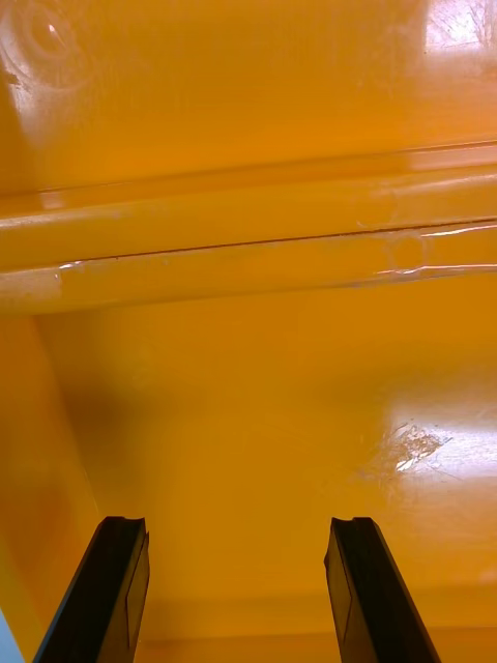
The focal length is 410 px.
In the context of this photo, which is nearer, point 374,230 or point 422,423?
point 374,230

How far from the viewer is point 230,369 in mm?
205

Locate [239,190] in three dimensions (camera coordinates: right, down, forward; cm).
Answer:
(0.0, -3.9, 11.4)

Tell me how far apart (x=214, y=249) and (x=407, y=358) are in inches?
5.07

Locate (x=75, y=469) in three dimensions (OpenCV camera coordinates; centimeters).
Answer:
(-9.0, 7.6, 22.3)

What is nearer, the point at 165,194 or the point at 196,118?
the point at 165,194

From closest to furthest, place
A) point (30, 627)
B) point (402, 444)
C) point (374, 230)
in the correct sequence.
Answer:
point (374, 230) → point (30, 627) → point (402, 444)

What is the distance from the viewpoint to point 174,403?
21.3 cm

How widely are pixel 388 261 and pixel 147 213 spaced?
7.1cm

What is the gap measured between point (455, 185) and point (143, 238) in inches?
3.46

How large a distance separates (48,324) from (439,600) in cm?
29.8

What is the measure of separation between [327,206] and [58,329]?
14.5 cm

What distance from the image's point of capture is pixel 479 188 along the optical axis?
0.11 m

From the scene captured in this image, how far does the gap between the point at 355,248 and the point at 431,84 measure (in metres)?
0.09

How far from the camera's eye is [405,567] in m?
0.26

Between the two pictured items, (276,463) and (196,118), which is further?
(276,463)

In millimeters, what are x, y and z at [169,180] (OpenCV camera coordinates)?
(-28, -60, 164)

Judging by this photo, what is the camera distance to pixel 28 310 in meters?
0.13

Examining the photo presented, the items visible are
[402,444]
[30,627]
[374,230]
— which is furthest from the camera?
[402,444]

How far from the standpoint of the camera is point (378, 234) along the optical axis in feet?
0.38

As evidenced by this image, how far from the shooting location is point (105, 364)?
205 millimetres

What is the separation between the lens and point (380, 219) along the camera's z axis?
11.5cm

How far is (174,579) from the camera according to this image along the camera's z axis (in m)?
0.26
